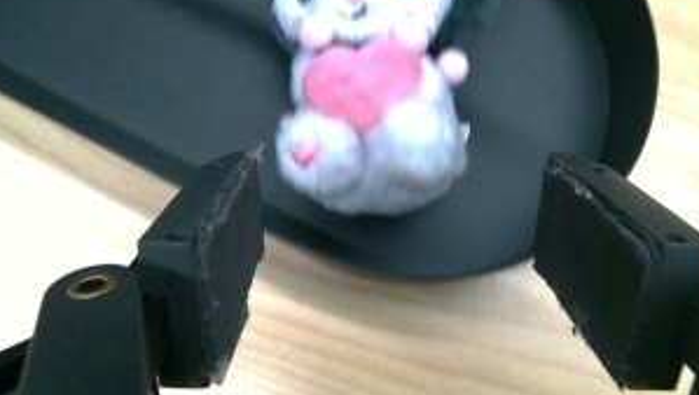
Operator: Does the spot at pixel (620, 279) fall at a range of less than 10 cm from the camera? (yes/no)
Robot: Yes.
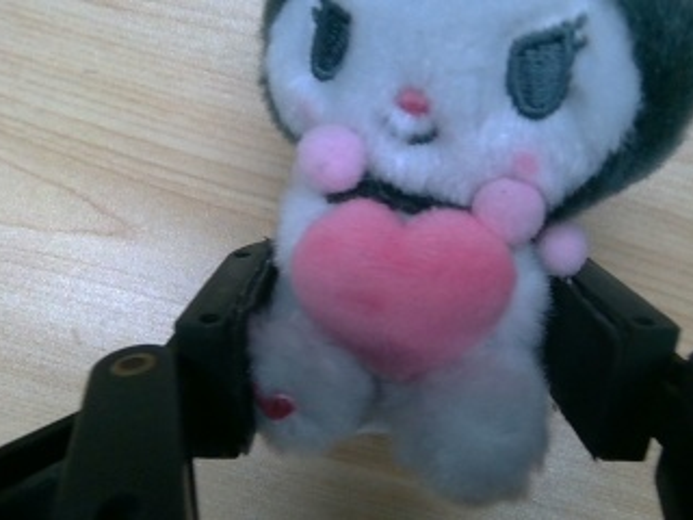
Operator: Does the spot at pixel (150, 211) fall at a range of less than 6 cm from the camera? (yes/no)
Robot: No.
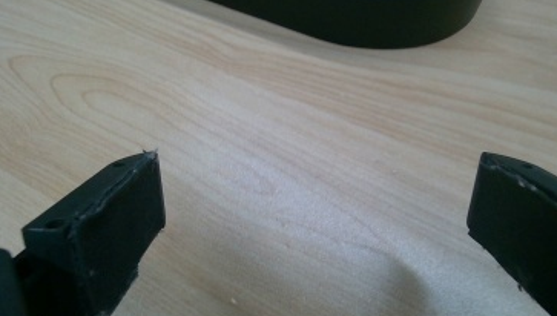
Operator: Does the spot at pixel (184, 20) fall at a range of less than 40 cm from the camera? (yes/no)
Robot: Yes.
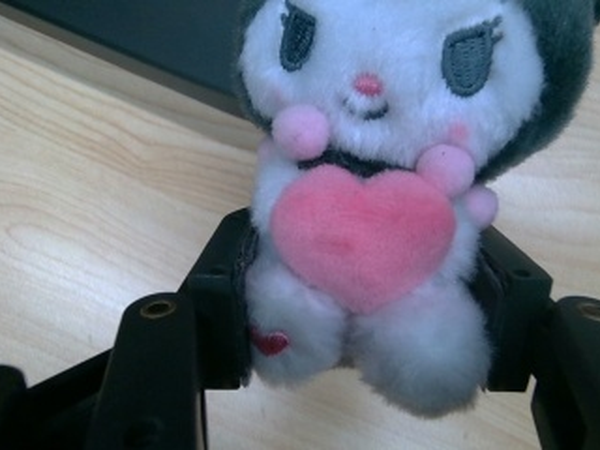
Operator: Does the spot at pixel (349, 349) fall at a range of less than 10 cm from the camera? (yes/no)
Robot: Yes.
